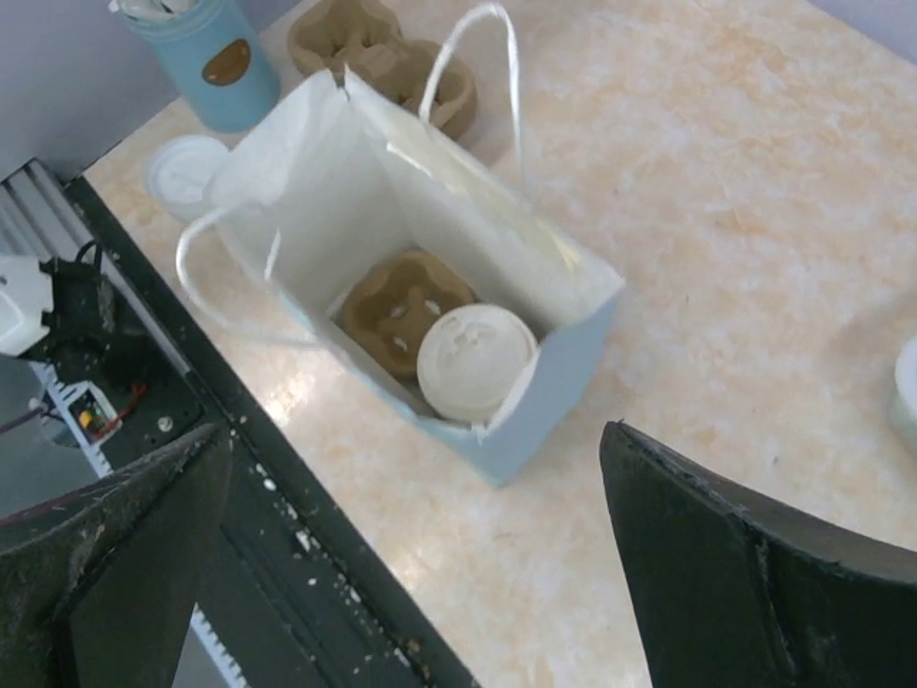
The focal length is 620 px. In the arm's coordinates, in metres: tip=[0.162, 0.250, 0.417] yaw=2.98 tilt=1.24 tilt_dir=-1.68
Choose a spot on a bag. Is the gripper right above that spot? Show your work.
Bag: pixel (344, 187)
Spot straight below the gripper: (485, 542)
Offset right in the picture ≈ -0.086 m
Offset up in the picture ≈ 0.229 m
Picture right, in the arm's axes = (cos(yaw), sin(yaw)) = (cos(2.98), sin(2.98)) = (-0.987, 0.161)
Picture up, in the arm's axes = (-sin(yaw), cos(yaw)) = (-0.161, -0.987)
Move = offset right × picture right + offset up × picture up = -0.086 × (-0.987, 0.161) + 0.229 × (-0.161, -0.987) = (0.048, -0.240) m
Target = tip + move = (0.162, 0.250) + (0.048, -0.240) = (0.210, 0.010) m
Distance to move = √(0.048² + (-0.240)²) = 0.245 m
Lined up (within 0.02 m)? 0.245 ≥ 0.02, so no
